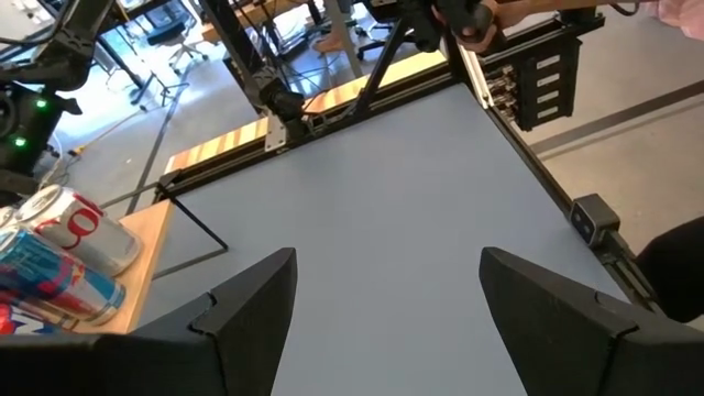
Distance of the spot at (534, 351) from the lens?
7.9 centimetres.
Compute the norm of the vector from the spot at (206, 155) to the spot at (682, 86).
207.7 centimetres.
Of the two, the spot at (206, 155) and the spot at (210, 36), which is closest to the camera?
The spot at (206, 155).
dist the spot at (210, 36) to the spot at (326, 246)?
181.5 centimetres.
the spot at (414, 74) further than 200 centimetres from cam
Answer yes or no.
No.
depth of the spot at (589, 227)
39.7 centimetres.
